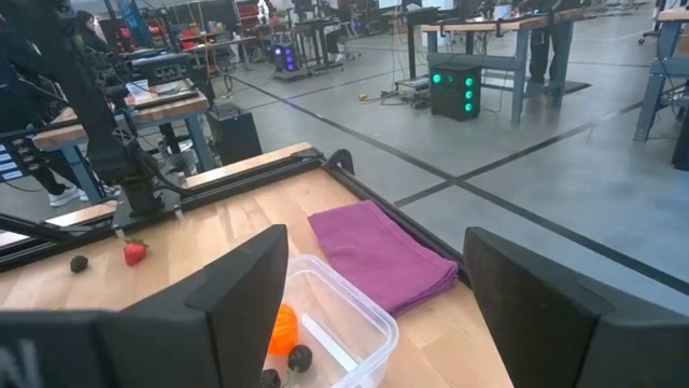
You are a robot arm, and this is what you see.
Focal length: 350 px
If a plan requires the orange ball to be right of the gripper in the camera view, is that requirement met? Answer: No
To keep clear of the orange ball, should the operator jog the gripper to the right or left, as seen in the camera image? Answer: Right
